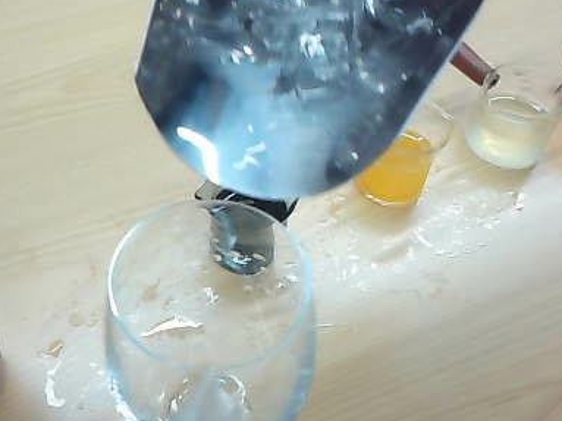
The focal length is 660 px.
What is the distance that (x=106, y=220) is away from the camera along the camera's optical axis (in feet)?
1.539

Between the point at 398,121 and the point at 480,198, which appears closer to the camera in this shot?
the point at 398,121

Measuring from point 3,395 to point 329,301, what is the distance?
20.8 centimetres

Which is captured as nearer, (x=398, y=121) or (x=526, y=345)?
(x=398, y=121)

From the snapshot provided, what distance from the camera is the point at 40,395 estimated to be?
385mm

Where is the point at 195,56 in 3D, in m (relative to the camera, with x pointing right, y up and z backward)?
(-0.030, 0.055, -0.235)

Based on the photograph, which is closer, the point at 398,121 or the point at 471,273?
the point at 398,121

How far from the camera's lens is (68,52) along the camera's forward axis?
0.583m

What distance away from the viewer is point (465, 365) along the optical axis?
422mm

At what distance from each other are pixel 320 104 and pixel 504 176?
33.1 cm

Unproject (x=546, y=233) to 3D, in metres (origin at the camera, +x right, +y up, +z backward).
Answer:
(0.186, -0.016, -0.493)

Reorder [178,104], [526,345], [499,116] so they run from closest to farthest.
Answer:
[178,104], [526,345], [499,116]

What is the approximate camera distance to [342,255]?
466mm

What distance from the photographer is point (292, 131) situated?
0.229 meters

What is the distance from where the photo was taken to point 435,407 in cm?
40.4

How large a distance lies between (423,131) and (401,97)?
10.72 inches

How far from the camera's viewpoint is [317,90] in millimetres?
236

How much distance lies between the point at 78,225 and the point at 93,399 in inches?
5.15

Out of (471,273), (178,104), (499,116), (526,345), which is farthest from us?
(499,116)

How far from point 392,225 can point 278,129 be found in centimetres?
27.3

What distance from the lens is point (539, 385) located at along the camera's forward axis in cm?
41.9

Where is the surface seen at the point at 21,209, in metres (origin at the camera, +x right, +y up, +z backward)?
(-0.188, 0.001, -0.470)

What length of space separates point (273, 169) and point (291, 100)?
0.029 m
